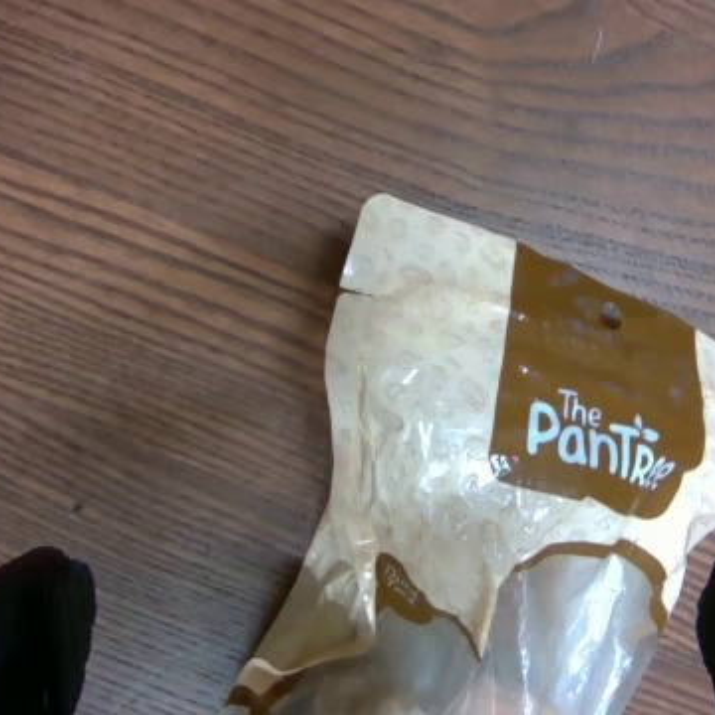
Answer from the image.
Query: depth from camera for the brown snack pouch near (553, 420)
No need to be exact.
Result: I'd estimate 0.16 m.
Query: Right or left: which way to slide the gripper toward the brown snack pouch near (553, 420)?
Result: For the brown snack pouch near (553, 420), it's right.
